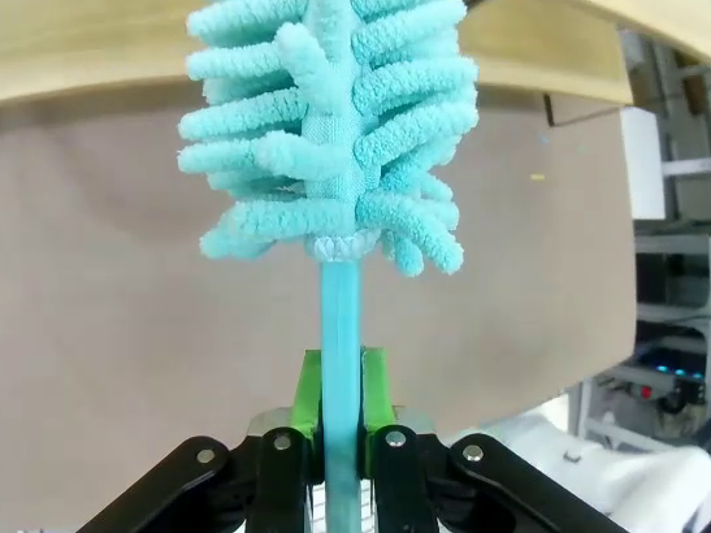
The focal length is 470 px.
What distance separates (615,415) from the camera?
7.029 ft

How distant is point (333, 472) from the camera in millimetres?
115

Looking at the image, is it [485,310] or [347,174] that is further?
[485,310]

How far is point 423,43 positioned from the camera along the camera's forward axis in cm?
9.9

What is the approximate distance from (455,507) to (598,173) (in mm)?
777

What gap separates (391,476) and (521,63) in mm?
470

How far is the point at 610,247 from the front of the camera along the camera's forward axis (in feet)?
2.453

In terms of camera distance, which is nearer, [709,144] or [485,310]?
[485,310]

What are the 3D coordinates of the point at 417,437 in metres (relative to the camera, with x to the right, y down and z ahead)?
(0.015, 0.040, 0.106)

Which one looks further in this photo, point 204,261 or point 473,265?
point 473,265

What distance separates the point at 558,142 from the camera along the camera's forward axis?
0.685 metres

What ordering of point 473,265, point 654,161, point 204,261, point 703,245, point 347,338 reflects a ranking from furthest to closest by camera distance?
1. point 654,161
2. point 703,245
3. point 473,265
4. point 204,261
5. point 347,338

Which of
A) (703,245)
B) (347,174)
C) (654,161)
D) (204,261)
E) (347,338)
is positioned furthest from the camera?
(654,161)

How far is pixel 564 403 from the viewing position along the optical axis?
0.915m

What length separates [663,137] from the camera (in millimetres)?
2281

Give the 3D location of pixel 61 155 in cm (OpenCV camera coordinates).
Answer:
(-30.4, -11.5, 41.4)

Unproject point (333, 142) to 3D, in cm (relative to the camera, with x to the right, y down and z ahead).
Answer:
(-0.4, -2.5, 9.3)

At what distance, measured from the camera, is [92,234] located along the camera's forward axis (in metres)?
0.434

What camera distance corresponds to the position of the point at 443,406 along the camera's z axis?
617 millimetres

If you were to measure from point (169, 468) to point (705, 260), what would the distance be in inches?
98.70

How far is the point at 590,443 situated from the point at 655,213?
3.858ft

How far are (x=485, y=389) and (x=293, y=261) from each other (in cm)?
33.7

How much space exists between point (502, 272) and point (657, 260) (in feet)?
6.019
